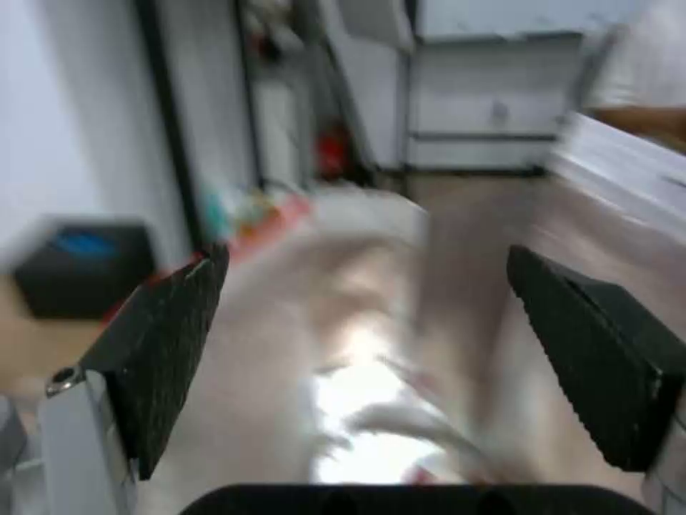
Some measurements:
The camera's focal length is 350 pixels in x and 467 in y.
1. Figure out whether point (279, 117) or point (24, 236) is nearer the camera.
point (24, 236)
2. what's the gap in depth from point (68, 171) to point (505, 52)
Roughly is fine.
approx. 1908 mm
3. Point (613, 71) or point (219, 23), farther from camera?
point (613, 71)
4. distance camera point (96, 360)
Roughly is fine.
approx. 70 mm
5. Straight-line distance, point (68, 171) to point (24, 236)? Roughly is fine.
approx. 180 mm
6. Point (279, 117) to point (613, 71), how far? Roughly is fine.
approx. 1412 mm
